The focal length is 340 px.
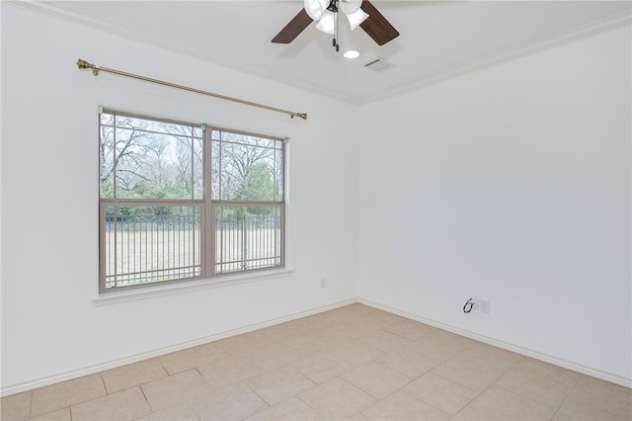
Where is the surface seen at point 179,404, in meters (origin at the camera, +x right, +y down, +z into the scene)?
(-0.89, 1.26, 2.21)

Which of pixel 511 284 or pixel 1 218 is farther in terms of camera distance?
pixel 511 284

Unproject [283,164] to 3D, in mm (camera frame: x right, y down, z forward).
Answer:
(-363, -520, 3855)

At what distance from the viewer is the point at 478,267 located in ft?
10.9

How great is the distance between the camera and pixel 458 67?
339 centimetres

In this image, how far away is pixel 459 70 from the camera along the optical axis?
11.2 ft

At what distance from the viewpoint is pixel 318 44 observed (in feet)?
9.82

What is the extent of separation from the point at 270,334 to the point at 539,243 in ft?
8.56

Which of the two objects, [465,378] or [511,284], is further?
[511,284]

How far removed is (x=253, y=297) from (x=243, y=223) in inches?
30.5

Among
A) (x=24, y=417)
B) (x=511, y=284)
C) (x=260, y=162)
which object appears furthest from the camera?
(x=260, y=162)

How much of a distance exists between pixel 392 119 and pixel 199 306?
299 centimetres

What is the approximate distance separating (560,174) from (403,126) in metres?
1.69

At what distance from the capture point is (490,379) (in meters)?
2.56

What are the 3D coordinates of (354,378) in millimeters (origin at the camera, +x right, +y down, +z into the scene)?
(287, 1272, 2572)

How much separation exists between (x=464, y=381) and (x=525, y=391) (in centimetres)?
40

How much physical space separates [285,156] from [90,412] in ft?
9.04

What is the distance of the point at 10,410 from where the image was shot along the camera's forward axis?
6.93 ft

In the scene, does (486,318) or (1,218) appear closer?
(1,218)

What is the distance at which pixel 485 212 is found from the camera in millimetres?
3266

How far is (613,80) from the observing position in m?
2.56

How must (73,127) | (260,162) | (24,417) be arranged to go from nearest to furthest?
(24,417), (73,127), (260,162)

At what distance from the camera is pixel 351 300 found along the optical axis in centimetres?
449
